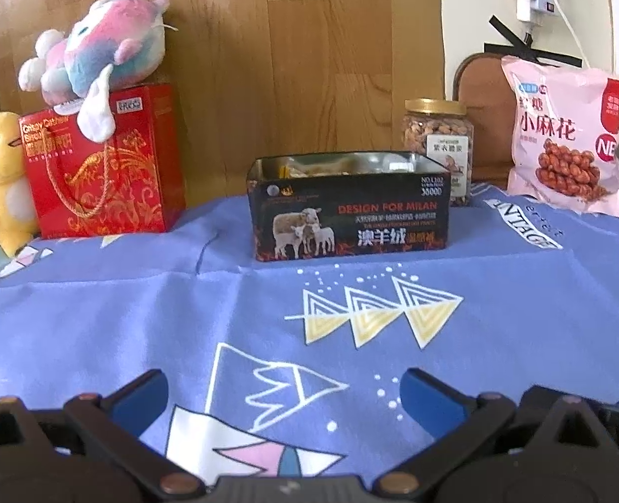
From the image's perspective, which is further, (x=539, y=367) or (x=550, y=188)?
(x=550, y=188)

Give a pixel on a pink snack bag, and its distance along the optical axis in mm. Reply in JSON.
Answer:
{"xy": [571, 144], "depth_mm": 423}

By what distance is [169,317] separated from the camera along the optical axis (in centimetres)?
27.7

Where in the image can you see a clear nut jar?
(439, 144)

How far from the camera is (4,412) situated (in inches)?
2.47

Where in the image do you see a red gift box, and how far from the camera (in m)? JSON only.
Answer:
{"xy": [101, 163], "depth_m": 0.398}

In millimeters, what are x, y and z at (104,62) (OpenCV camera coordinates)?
(-224, -219, 329)

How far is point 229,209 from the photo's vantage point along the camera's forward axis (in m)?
0.48

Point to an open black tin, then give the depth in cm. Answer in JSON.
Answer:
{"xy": [350, 211], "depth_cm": 34.4}

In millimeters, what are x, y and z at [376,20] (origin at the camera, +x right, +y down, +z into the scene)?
(100, -334, 451)

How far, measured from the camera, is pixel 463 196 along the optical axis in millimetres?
483

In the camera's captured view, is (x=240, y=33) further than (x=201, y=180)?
No

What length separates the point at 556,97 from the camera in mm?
418

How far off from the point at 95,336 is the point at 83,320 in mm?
31

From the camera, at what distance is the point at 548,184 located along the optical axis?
48.0cm

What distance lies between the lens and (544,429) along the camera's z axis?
0.07 metres

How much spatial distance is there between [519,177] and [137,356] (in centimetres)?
58.8

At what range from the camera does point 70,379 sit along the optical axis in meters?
0.22

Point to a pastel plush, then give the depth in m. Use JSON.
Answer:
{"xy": [96, 54], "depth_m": 0.321}

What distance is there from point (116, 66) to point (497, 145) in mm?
556

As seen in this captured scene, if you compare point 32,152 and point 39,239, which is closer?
point 32,152

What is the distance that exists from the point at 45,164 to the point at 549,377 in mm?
579
